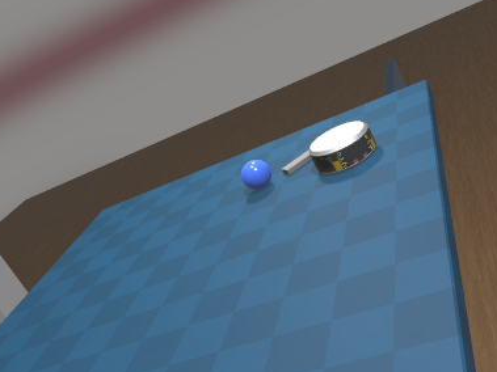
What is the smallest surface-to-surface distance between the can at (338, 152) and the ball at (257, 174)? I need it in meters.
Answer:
about 0.068 m
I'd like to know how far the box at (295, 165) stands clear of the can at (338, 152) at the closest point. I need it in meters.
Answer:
about 0.032 m
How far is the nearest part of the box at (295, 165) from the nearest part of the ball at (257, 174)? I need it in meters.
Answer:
about 0.017 m
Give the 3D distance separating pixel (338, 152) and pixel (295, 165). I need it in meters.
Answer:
about 0.111 m
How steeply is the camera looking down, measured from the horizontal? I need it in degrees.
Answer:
about 18°
